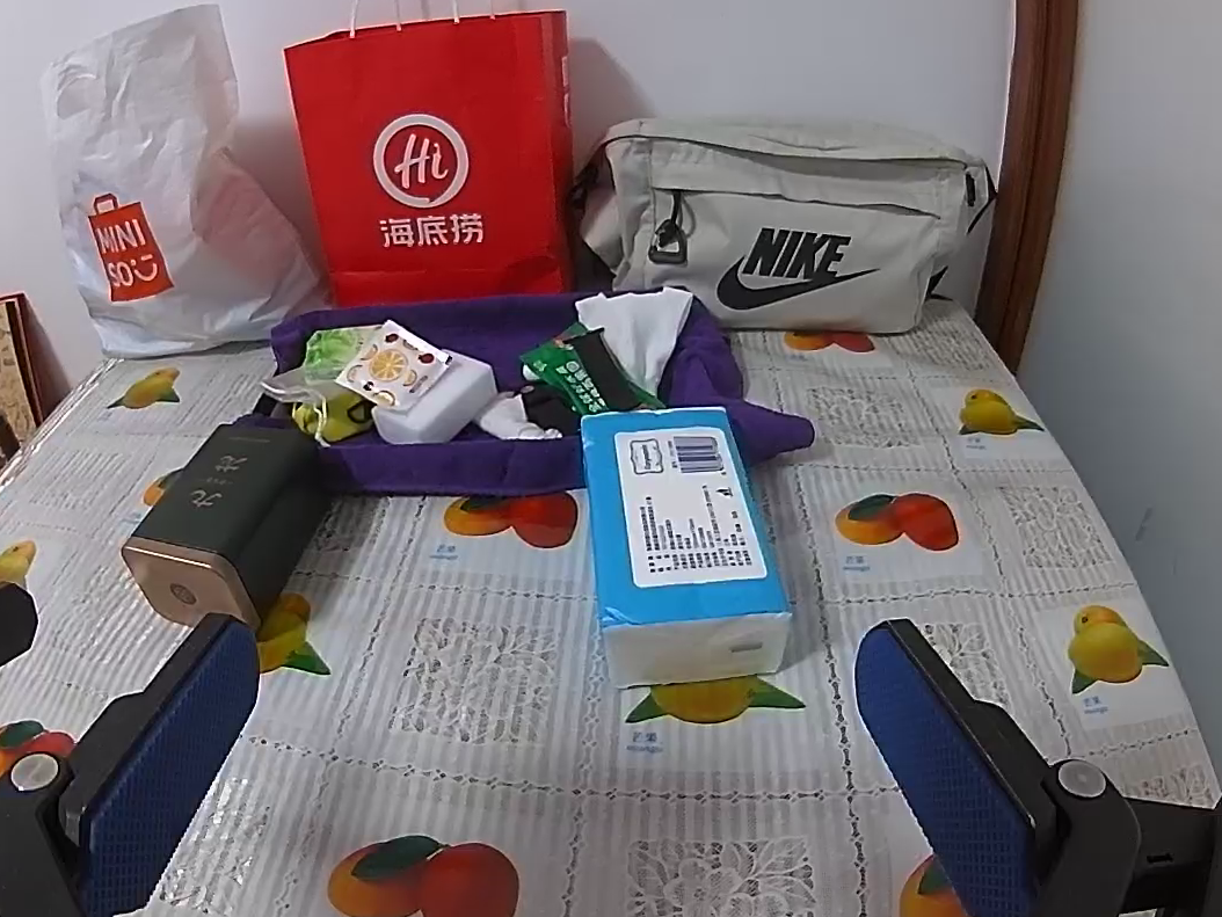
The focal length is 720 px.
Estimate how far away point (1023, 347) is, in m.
0.711
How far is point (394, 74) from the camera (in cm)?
53.9
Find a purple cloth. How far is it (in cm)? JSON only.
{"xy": [495, 333], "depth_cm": 62.0}
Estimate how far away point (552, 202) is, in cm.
59.6
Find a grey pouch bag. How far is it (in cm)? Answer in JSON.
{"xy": [791, 227], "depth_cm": 57.0}
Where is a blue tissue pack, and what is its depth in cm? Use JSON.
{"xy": [689, 589], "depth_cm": 32.0}
